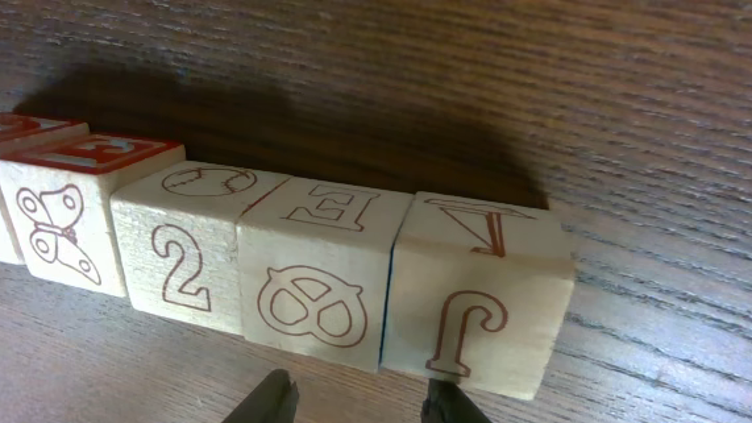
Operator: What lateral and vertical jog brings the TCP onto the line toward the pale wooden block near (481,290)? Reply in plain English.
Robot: Needs 22mm to the right and 32mm up to point at the pale wooden block near (481,290).
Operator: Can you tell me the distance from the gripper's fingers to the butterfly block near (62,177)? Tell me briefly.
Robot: The gap is 78mm.
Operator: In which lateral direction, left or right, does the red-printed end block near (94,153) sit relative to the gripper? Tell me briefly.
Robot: Left, that's it.
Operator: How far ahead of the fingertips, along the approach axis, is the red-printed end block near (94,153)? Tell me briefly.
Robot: It's 27mm.
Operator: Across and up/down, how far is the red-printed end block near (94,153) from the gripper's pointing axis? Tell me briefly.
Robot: Shift 62mm to the left and 47mm up.
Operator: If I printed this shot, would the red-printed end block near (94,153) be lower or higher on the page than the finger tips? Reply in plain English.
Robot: The red-printed end block near (94,153) is higher in the shot.
